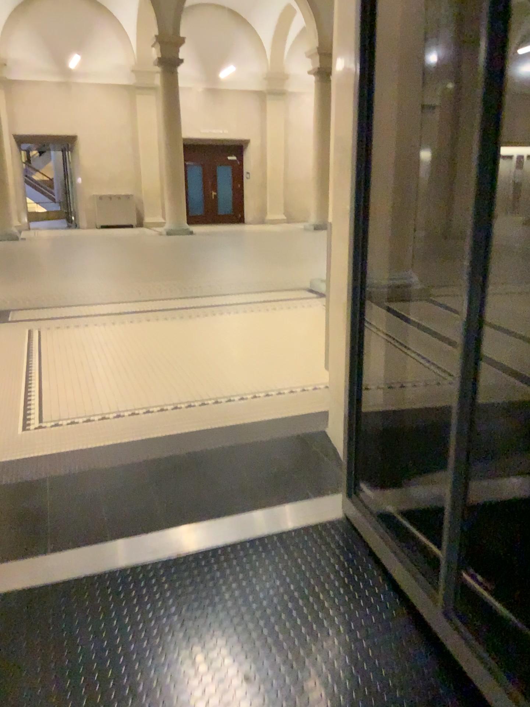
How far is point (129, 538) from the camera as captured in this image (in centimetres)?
207

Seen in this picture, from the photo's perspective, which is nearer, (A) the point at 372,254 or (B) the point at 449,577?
(B) the point at 449,577

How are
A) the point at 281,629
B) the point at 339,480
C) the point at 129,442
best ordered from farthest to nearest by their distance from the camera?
the point at 129,442
the point at 339,480
the point at 281,629

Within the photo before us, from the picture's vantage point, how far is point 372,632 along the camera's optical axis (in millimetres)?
1684

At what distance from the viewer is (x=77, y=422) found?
124 inches

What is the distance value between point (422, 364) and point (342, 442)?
77 cm

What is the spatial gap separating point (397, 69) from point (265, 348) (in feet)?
9.69

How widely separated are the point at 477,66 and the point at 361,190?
0.52 meters

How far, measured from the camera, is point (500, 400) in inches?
59.9

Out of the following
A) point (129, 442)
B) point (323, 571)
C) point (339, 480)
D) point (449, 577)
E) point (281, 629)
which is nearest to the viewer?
point (449, 577)

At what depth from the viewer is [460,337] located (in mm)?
1604

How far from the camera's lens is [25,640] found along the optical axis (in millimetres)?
1634

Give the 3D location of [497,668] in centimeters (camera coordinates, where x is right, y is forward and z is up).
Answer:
(57, 142, -78)

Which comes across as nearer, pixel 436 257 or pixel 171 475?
pixel 436 257

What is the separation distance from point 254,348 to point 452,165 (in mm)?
3055

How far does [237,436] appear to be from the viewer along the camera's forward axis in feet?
9.92

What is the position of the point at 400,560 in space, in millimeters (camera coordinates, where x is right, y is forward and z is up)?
(423, 1822, -666)

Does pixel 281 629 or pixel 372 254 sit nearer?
pixel 281 629

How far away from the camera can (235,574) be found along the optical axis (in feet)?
6.29

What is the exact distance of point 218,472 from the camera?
260 centimetres

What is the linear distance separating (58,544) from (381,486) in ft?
3.81

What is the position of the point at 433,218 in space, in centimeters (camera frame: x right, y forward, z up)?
(50, 175, 38)

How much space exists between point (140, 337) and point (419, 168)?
3544 millimetres
